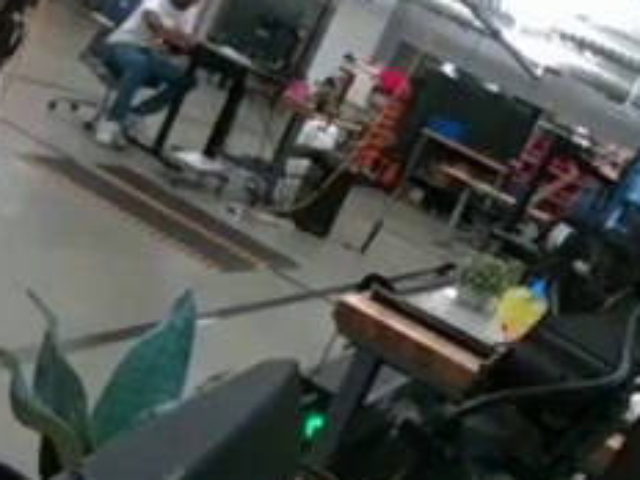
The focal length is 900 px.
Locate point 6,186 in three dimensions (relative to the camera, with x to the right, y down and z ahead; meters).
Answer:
(-1.493, -0.261, 4.680)

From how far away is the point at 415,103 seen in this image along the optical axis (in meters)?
5.52

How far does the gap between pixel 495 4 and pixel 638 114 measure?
1.09 meters

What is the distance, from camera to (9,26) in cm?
456.7

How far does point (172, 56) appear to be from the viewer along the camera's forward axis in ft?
19.11

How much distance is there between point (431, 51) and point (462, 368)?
4060mm

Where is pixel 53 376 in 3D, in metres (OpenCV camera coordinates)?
(-0.149, 0.079, 0.546)

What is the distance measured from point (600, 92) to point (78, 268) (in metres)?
3.09

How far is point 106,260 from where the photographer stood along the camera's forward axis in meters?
4.24

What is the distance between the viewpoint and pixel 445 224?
5543mm

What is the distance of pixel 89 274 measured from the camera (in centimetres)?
400.6

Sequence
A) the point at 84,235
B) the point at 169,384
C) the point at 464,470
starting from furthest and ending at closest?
the point at 84,235, the point at 169,384, the point at 464,470

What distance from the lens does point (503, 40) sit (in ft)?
17.44

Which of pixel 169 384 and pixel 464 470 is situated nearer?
pixel 464 470

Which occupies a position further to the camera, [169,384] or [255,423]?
[169,384]

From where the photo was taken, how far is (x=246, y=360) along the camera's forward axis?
3787 mm

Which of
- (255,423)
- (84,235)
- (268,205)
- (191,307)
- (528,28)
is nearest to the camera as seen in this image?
(255,423)

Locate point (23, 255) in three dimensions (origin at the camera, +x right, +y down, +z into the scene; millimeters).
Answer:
(-1185, 63, 3913)

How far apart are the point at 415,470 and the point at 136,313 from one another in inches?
132.09

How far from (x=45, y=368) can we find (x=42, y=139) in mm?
5402

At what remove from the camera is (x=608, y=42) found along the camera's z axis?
16.749ft

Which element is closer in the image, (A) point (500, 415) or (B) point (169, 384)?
(A) point (500, 415)

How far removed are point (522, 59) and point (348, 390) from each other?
12.511 ft
